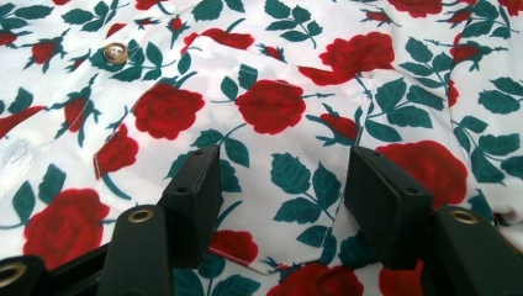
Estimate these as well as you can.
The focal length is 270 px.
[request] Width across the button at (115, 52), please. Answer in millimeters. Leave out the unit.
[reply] 12
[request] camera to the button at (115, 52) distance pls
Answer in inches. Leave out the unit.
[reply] 6
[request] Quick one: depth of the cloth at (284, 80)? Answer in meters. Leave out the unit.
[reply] 0.14
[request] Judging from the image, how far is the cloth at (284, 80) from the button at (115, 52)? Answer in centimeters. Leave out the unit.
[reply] 9
